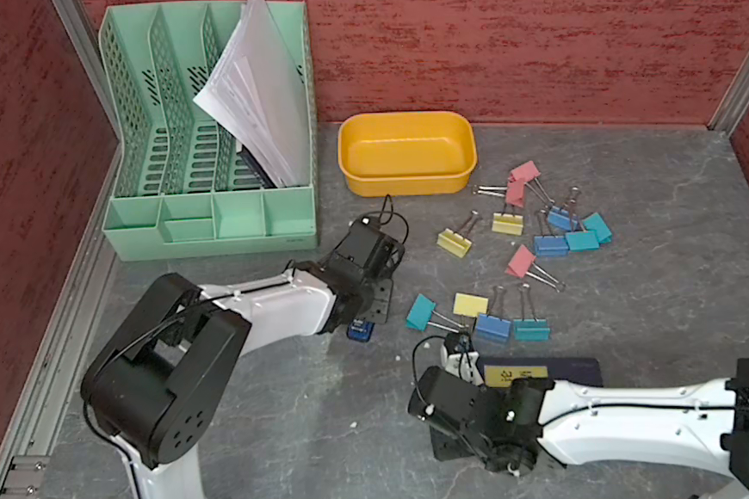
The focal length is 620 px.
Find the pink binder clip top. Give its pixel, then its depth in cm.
(528, 171), 113.8 cm
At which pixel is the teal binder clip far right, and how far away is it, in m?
(597, 224), 1.059 m
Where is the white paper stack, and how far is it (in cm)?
(256, 83), 95.2 cm
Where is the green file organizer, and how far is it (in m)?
(186, 184), 1.132 m
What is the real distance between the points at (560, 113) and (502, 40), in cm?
23.1
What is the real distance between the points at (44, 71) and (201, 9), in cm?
26.5
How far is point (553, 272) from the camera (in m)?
1.028
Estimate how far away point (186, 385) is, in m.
0.487
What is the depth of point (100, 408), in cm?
50.2
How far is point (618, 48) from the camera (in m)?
1.131
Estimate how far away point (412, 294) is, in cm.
99.0
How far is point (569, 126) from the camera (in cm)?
124.7
